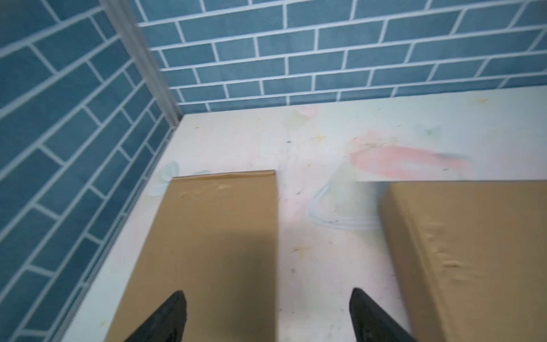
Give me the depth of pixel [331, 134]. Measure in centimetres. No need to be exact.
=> 39
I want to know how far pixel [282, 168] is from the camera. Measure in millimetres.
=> 348
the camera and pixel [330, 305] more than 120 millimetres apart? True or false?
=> true
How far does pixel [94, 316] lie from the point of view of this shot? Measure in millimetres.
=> 244
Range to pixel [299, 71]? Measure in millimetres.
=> 442
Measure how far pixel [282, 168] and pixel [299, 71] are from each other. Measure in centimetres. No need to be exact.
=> 24
